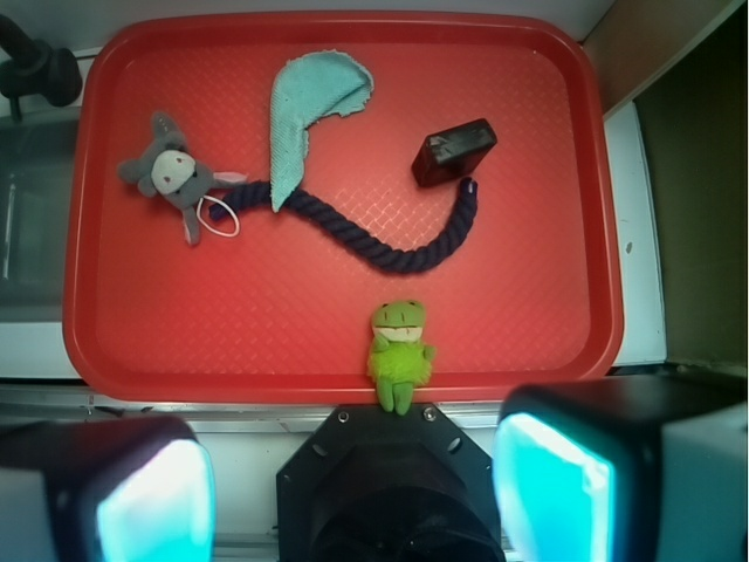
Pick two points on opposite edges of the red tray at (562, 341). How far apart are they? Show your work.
True size ≈ 40.2 cm
Edge pixels: (71, 214), (611, 201)
Size in the image = √((611 − 71)² + (214 − 201)²) = 540 px
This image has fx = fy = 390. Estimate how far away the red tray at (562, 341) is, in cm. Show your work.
Distance from the camera = focal length × true size ÷ size in the image = 390 × 40.2 ÷ 540 = 29.0 cm
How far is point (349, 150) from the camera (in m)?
0.292
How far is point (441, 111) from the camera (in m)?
0.296
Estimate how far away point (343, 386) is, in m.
0.267
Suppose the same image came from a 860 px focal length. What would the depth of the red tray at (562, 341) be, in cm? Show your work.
Distance from the camera = focal length × true size ÷ size in the image = 860 × 40.2 ÷ 540 = 64.0 cm
